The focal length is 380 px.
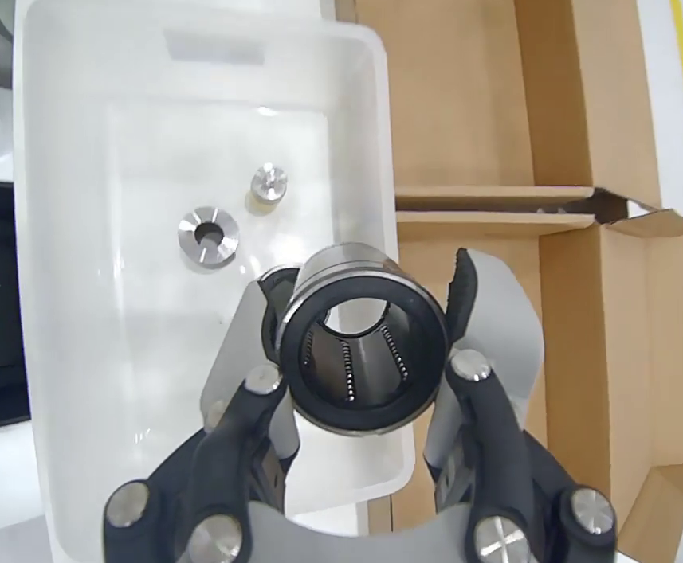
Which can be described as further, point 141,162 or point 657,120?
point 657,120

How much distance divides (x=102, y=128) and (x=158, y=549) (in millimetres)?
308

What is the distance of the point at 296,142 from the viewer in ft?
1.064

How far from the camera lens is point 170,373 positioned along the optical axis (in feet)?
0.985

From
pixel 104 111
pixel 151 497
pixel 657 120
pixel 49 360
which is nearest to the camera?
pixel 151 497

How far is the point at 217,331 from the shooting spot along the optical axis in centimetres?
30.9

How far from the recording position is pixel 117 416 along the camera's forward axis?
287 millimetres

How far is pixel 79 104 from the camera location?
0.905ft

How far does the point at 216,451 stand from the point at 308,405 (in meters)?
0.037

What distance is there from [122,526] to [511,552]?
0.066m

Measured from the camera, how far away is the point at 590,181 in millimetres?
326

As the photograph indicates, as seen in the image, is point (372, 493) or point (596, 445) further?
point (596, 445)

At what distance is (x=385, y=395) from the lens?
11.4cm

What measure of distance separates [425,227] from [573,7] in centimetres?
26.3

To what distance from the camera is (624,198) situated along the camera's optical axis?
1.055 feet

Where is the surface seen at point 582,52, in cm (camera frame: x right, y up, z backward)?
(22.5, 21.7, -32.7)

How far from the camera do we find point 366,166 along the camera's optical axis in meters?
0.265

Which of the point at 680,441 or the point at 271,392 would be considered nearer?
the point at 271,392

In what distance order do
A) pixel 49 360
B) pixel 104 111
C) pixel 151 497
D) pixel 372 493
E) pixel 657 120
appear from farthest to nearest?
pixel 657 120, pixel 104 111, pixel 372 493, pixel 49 360, pixel 151 497

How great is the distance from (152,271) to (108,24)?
160 millimetres

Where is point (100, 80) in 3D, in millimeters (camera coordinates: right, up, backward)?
(-169, 141, -274)

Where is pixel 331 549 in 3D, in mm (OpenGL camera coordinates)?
(-2, -41, -58)

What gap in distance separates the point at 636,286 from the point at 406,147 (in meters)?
0.341
